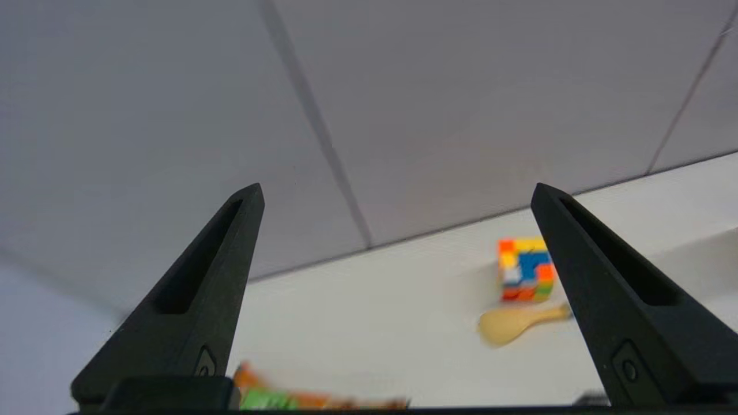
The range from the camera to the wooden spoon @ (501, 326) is 44.3 cm.
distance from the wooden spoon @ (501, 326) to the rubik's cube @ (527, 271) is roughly 7.6 cm
